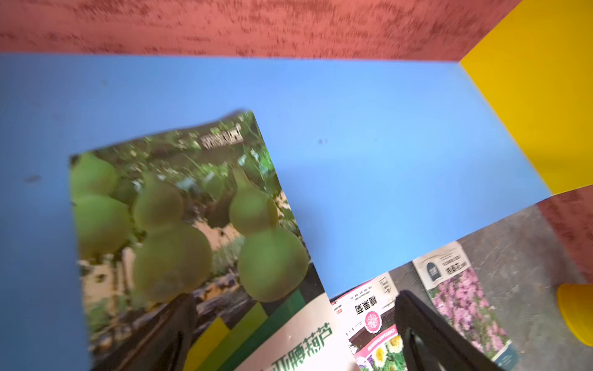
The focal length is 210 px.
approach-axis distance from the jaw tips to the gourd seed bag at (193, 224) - 3.7 centimeters
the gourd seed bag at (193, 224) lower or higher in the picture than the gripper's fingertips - higher
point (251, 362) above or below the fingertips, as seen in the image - below
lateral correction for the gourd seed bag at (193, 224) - 6.0 centimeters to the left
